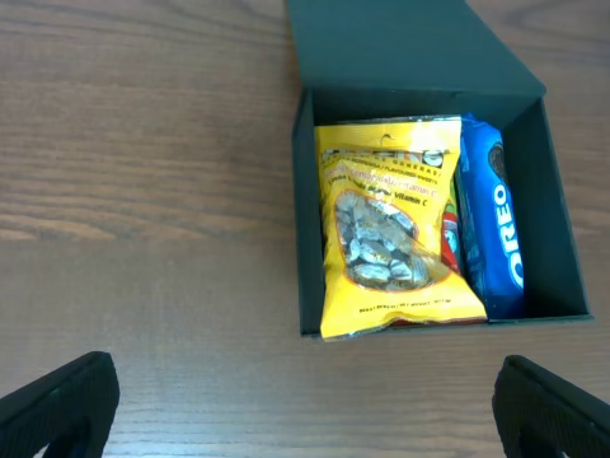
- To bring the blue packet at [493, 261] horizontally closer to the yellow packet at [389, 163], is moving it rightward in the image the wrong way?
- yes
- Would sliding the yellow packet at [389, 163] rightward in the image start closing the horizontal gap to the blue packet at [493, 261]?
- yes
